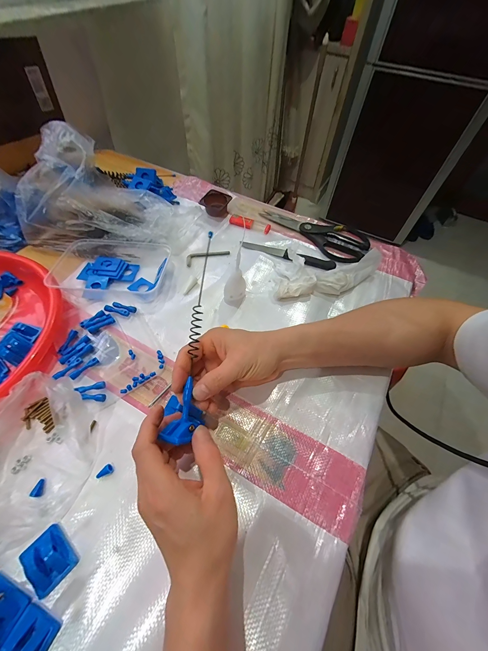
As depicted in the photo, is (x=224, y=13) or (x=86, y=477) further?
(x=224, y=13)

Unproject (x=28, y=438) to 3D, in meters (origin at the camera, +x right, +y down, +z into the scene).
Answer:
(-0.251, 0.131, 0.294)

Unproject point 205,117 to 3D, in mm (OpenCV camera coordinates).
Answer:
(-147, -798, 965)

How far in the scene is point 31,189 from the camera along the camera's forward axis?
1.333ft

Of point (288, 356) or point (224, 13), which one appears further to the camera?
point (224, 13)

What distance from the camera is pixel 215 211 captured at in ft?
1.73

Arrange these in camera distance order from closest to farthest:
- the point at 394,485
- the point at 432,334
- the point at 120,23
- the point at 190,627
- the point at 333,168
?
1. the point at 190,627
2. the point at 432,334
3. the point at 394,485
4. the point at 120,23
5. the point at 333,168

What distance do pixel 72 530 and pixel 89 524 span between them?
0.049 ft

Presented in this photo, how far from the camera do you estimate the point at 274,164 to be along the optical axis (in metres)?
1.69

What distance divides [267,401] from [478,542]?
231 millimetres

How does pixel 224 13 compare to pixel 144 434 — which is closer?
pixel 144 434

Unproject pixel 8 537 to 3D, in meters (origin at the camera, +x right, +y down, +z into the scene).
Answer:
(-0.218, 0.196, 0.233)

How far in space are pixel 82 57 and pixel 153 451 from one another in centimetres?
84.8

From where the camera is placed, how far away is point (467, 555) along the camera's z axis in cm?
23.2

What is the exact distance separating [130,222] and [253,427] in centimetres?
36.5

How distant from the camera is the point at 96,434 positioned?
29.7cm

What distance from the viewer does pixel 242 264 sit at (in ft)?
1.49

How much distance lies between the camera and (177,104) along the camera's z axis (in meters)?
0.90

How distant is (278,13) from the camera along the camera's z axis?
100.9 centimetres

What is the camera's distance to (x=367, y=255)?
0.43m

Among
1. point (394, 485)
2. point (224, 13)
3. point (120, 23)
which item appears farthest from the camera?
point (224, 13)

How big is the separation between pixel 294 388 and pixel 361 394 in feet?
0.29

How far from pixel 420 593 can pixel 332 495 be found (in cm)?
9.8
